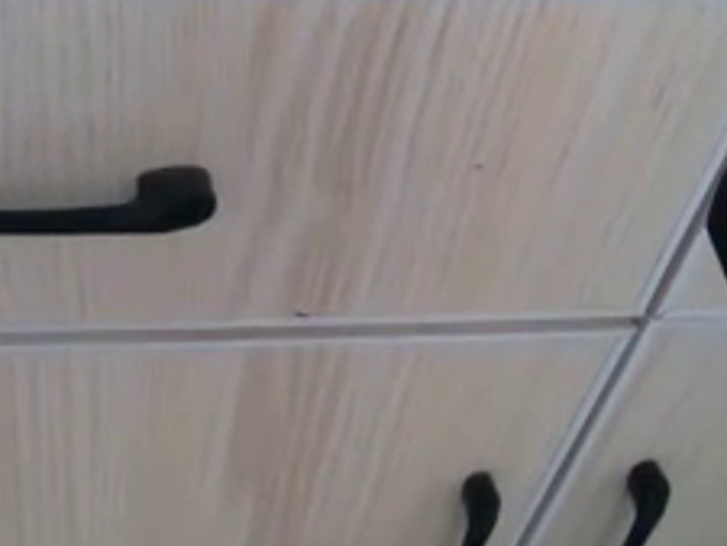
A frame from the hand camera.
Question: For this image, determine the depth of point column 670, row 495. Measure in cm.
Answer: About 49.5 cm.

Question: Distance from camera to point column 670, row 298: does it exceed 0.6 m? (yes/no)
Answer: No.

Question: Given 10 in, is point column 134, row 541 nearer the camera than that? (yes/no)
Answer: No.

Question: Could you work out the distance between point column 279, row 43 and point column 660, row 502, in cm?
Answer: About 29.1 cm.

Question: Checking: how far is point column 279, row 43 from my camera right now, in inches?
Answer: About 11.1 in.

